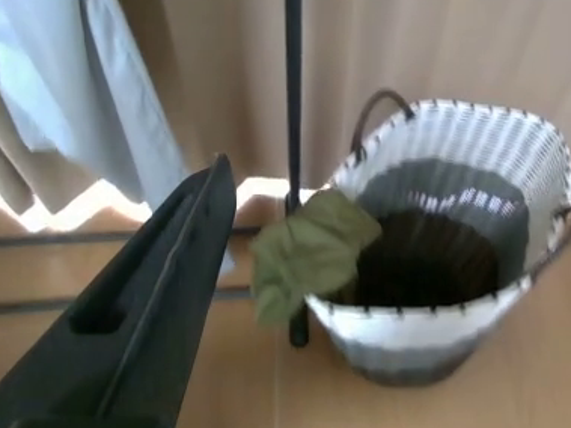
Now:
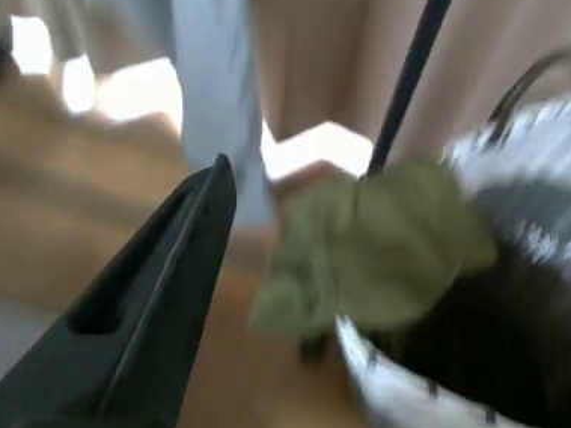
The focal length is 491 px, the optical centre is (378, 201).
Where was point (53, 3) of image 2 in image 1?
[1, 170]
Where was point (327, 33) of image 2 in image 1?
[222, 119]
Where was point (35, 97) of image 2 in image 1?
[10, 245]
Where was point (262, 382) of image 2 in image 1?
[273, 377]
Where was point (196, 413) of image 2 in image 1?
[235, 416]
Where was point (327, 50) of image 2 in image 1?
[226, 130]
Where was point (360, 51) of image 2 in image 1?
[250, 122]
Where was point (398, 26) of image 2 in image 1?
[270, 97]
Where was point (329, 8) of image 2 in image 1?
[216, 103]
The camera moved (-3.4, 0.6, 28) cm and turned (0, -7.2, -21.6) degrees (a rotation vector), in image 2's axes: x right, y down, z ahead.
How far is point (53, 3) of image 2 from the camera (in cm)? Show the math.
Match in image 1: (1, 170)
Lens distortion: too large to triangulate
Depth ~ 78.2 cm
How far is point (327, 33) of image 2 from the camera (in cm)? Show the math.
Match in image 1: (222, 119)
Lens distortion: small
Corrected for the turn = (222, 119) rotated by (0, 7.2, 21.6) degrees = (326, 82)
Disparity in y = 82 - 33 = 49 px
Pixels from centre = 82 - 201 = -119 px
Depth = (focal length * move down - pixels from centre * move ahead) / disparity = (491 * 0.6 - (-119) * 28) / 49 = (294.6 - (-3332)) / 49 = 3626.6 / 49 = 74.0 cm
